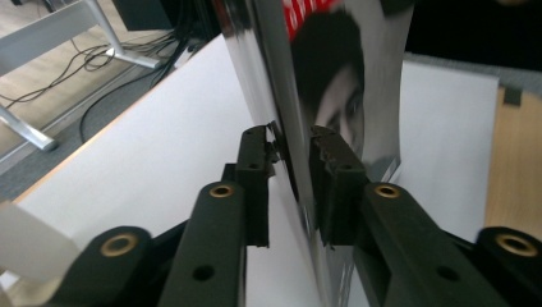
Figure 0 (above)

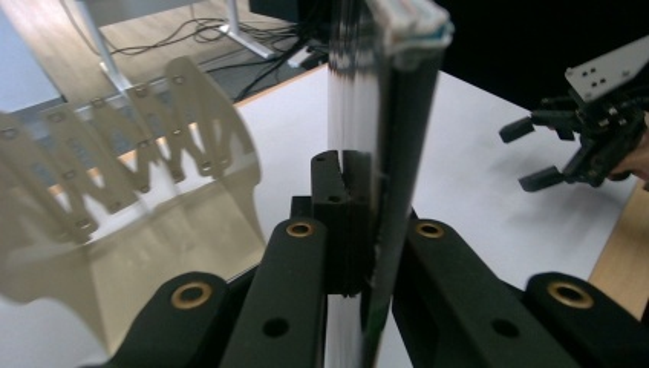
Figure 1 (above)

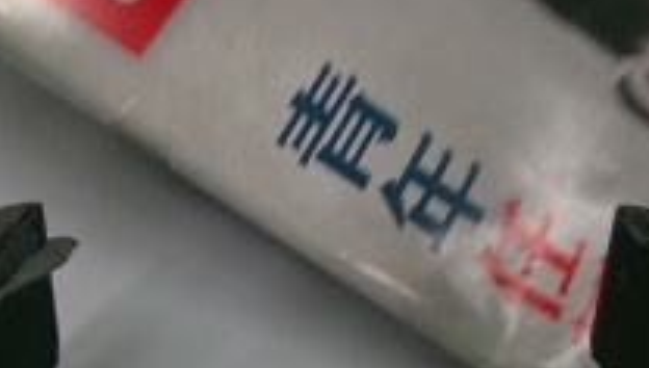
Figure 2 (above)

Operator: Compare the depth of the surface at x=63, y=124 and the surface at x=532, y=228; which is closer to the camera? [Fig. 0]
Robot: The surface at x=532, y=228.
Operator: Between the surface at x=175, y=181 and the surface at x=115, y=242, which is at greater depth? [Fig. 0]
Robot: The surface at x=175, y=181.
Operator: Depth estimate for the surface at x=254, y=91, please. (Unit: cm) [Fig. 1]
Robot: 171.3 centimetres.
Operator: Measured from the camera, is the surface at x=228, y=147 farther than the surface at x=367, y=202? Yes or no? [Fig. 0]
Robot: Yes.
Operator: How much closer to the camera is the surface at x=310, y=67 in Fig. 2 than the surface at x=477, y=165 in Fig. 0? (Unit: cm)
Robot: 20.8 centimetres.
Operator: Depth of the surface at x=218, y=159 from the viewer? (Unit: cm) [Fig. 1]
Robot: 38.5 centimetres.
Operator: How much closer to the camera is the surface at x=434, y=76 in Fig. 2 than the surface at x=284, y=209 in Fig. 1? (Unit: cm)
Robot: 28.6 centimetres.
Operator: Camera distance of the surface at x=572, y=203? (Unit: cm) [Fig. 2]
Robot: 11.2 centimetres.
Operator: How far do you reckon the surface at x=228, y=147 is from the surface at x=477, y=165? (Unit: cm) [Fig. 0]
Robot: 30.3 centimetres.
